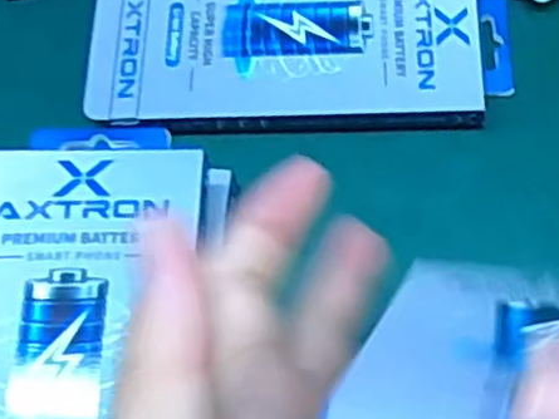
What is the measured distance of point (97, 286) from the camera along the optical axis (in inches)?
10.67

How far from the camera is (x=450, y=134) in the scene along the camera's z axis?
1.070 feet

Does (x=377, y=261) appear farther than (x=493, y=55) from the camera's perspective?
No

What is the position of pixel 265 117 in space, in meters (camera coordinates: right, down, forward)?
(-0.005, -0.036, 0.330)

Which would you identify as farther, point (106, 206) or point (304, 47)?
point (304, 47)

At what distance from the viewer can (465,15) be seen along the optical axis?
1.091 feet

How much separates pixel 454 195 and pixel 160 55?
0.425 ft

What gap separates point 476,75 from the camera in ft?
1.057

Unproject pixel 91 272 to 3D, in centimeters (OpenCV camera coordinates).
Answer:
(-5.9, 2.0, 27.3)

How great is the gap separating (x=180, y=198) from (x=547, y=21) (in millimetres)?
174

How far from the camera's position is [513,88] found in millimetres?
332

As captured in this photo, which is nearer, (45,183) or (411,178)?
(45,183)

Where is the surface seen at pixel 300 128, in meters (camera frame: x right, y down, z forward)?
(0.009, -0.032, 0.331)

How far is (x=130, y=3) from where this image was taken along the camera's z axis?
1.160 ft

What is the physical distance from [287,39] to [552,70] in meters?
0.109

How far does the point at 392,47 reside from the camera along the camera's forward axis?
331 mm

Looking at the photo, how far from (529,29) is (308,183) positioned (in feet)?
0.556

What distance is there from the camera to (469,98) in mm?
319

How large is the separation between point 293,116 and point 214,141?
0.034m

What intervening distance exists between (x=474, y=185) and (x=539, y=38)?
0.072 metres

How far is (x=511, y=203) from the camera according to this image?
0.318 m
